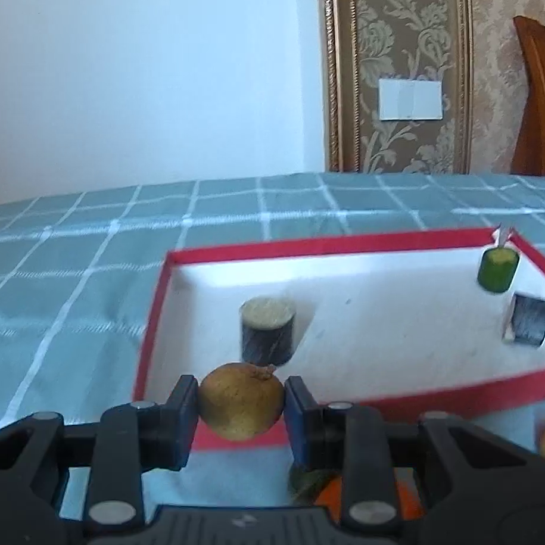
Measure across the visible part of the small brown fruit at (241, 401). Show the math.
Physical span ≈ 2.5 cm
Edges: (241, 363), (241, 441)
Apparent span = 441 − 363 = 78 px
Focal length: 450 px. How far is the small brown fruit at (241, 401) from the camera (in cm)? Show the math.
Depth = focal length × physical span / apparent span = 450 × 2.5 / 78 = 14.4 cm
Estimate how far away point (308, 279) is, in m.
0.372
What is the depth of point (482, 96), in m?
0.974
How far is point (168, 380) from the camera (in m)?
0.270
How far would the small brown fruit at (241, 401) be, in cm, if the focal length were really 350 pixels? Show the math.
Depth = focal length × physical span / apparent span = 350 × 2.5 / 78 = 11.2 cm
